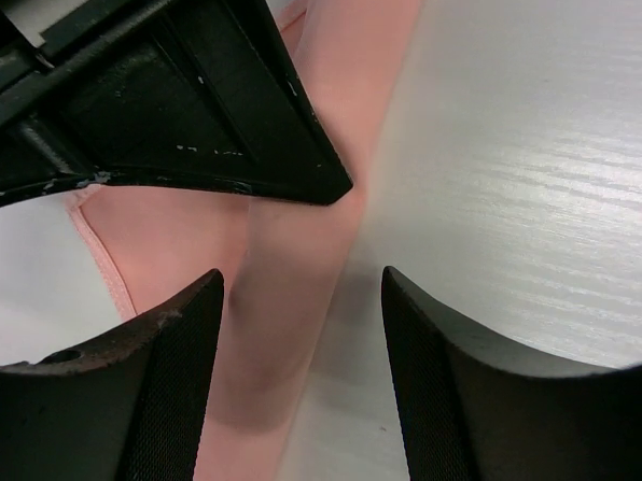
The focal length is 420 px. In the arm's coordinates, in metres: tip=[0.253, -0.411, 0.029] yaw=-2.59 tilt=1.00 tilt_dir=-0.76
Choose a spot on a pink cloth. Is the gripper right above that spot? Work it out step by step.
Pink cloth: at (279, 252)
Where the gripper would land: (306, 276)
Offset right in the picture ~ -0.009 m
Offset up in the picture ~ 0.009 m
Picture right, in the arm's axes = (cos(yaw), sin(yaw)) = (cos(-2.59), sin(-2.59)) = (-0.852, -0.524)
Picture up, in the arm's axes = (-sin(yaw), cos(yaw)) = (0.524, -0.852)
Move = offset right * picture right + offset up * picture up = -0.009 * (-0.852, -0.524) + 0.009 * (0.524, -0.852) = (0.012, -0.003) m
Target = tip + move = (0.253, -0.411) + (0.012, -0.003) = (0.265, -0.414) m
Length of the move = sqrt(0.012**2 + (-0.003)**2) = 0.012 m
Lined up (within 0.02 m)? 0.012 < 0.02, so yes
